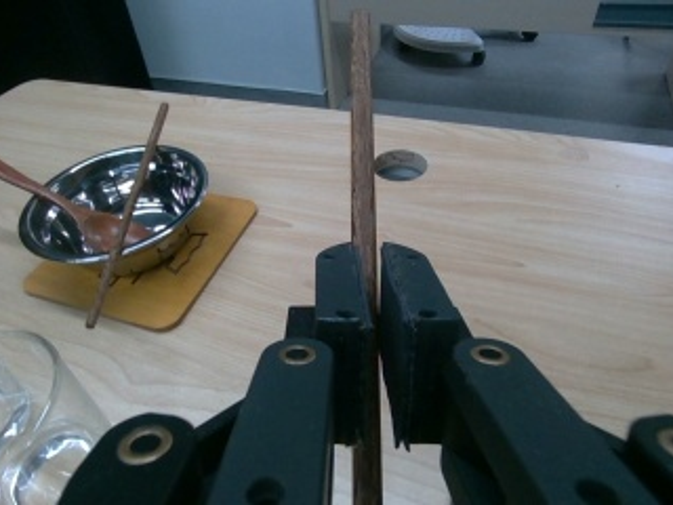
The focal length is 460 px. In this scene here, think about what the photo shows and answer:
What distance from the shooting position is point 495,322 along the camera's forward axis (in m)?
0.289

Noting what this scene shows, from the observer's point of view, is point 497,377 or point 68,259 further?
point 68,259

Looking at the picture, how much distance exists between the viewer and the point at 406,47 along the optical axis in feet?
6.642

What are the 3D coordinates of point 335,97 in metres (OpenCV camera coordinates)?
(-0.005, -0.566, 1.670)

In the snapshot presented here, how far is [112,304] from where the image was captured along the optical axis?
1.042 feet

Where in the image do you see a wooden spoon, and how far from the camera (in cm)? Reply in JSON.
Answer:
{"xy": [97, 226], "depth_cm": 33.4}

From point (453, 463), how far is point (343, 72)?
174.9 cm

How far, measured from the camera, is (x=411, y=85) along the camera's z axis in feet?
5.836

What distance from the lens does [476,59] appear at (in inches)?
74.36

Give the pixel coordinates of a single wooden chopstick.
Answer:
(362, 148)

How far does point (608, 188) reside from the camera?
0.374m

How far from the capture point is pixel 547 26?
127.9cm

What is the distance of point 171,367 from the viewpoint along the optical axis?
0.926 ft

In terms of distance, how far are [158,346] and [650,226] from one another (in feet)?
1.182

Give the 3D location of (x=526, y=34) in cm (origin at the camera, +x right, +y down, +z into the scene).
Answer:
(83.9, -96.2, 201.8)

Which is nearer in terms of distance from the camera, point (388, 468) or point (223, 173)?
point (388, 468)

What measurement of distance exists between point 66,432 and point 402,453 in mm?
158

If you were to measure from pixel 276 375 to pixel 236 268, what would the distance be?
0.925ft

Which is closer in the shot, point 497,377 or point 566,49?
point 497,377
